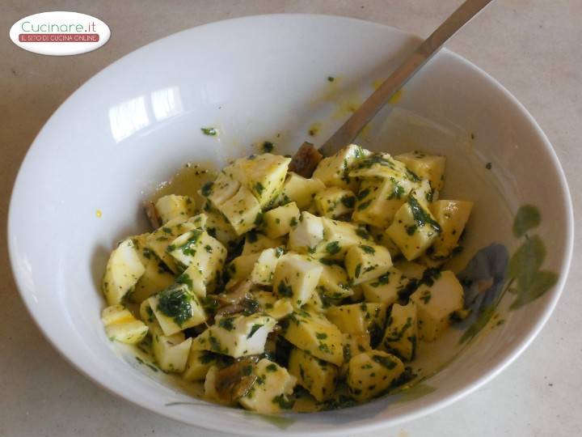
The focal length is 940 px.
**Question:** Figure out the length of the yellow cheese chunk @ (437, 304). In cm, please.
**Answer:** 3.1 centimeters

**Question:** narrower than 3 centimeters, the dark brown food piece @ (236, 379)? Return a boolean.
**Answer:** true

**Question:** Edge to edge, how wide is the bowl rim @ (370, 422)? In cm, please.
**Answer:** 20.6 centimeters

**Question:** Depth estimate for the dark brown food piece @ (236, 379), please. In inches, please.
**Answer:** 14.5 inches

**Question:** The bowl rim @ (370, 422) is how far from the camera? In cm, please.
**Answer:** 33.6 centimeters

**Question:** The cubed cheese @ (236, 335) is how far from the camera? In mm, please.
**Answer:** 370 millimeters

